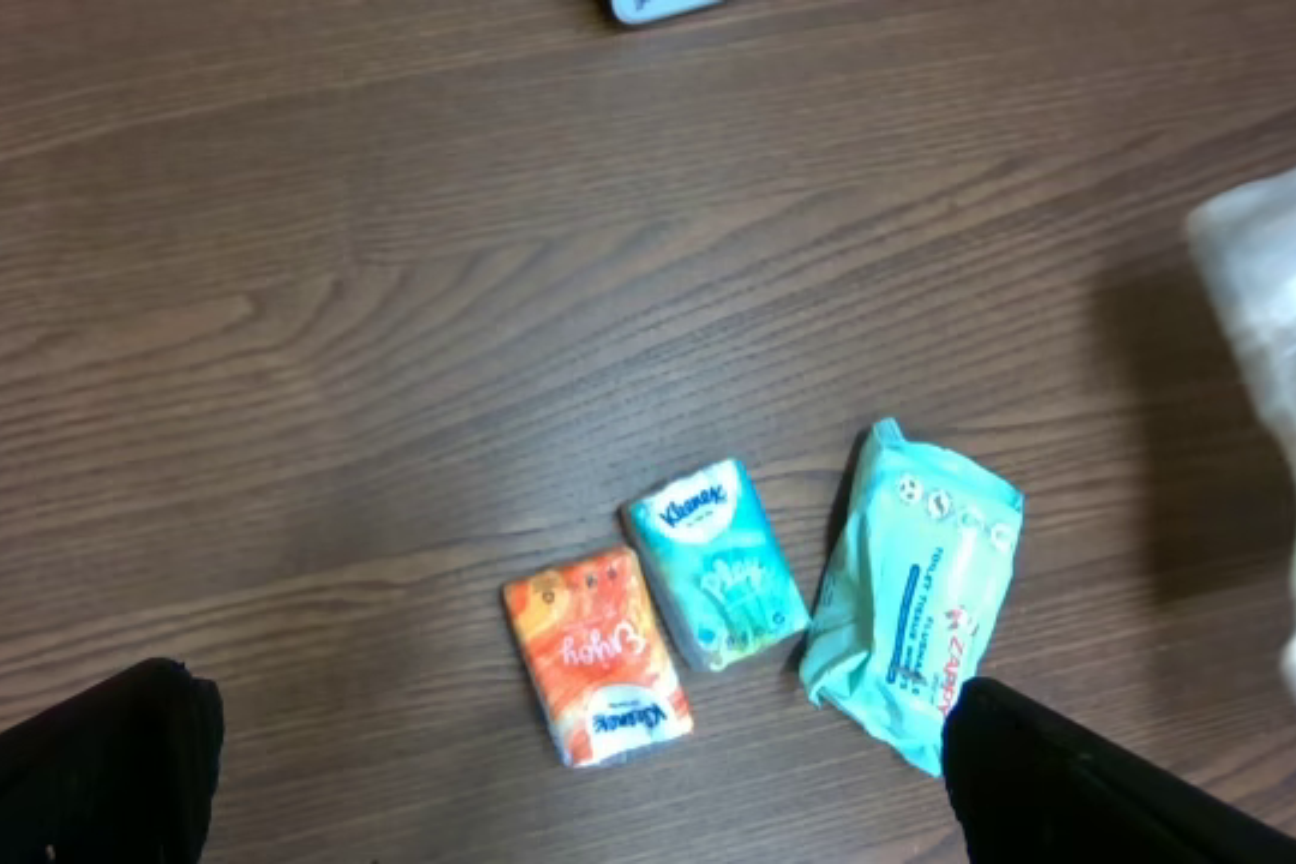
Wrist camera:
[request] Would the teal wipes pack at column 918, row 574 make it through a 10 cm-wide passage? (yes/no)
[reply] yes
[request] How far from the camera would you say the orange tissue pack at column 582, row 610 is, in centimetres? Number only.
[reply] 29.3
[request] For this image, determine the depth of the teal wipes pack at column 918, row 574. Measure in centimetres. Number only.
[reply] 31.4
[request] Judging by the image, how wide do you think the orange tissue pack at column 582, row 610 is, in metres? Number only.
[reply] 0.051
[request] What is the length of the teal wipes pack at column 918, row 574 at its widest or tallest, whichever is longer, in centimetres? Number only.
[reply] 11.9
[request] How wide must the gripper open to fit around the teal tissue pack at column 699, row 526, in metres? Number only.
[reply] 0.051
